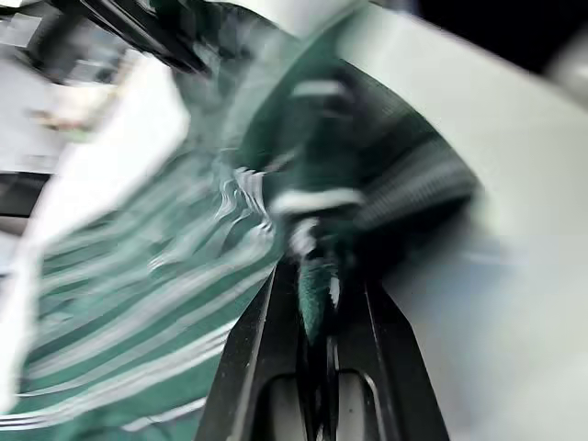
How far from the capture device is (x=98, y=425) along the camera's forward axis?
0.163m

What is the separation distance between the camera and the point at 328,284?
2.73 inches

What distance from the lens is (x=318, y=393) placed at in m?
0.061

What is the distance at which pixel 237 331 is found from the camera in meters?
0.063

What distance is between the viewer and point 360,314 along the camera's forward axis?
6.3 cm

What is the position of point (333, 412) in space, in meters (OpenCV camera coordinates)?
(0.006, 0.036, 0.057)

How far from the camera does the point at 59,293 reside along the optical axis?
272 mm

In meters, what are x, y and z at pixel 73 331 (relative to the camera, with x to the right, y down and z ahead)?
(-0.184, 0.076, 0.221)

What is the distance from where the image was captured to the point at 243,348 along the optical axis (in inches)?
2.35

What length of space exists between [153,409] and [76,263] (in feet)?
0.782

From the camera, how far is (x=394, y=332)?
0.061 meters

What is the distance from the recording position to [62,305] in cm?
24.8

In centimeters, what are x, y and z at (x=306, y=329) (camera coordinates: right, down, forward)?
(0.0, 2.1, 6.2)
